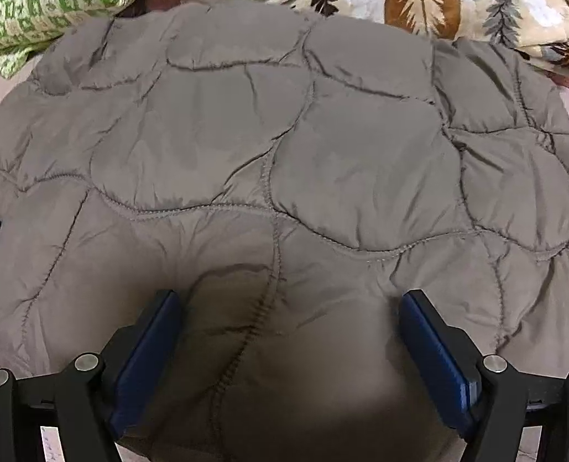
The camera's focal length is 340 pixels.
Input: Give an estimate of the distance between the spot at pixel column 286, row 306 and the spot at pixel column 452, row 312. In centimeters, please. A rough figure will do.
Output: About 6 cm
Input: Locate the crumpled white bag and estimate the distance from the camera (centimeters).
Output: The camera can't see the crumpled white bag from here.
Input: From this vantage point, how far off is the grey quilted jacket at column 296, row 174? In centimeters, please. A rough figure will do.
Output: About 14 cm
